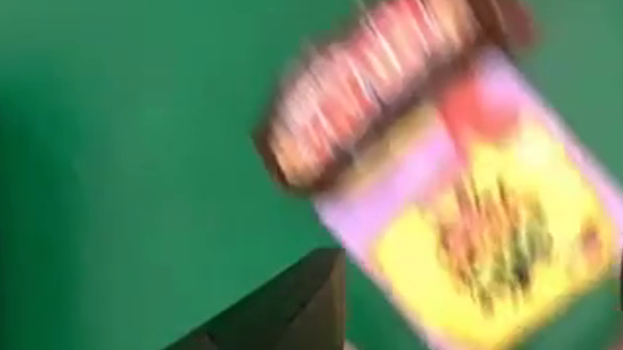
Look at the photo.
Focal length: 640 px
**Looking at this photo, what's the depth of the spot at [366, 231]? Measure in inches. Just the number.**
8.4

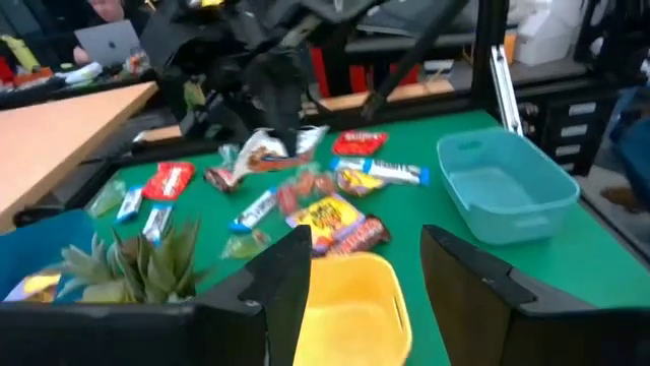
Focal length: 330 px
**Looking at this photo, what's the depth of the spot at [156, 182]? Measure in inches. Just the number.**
21.9

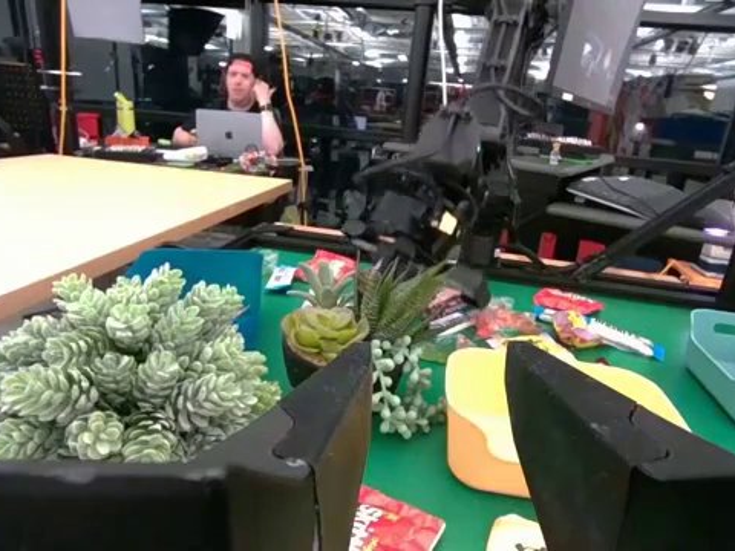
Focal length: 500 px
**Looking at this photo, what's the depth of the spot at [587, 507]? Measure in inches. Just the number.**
2.7

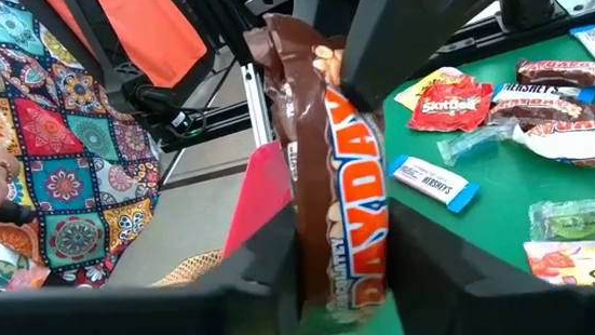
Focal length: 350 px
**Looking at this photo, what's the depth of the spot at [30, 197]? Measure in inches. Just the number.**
70.8

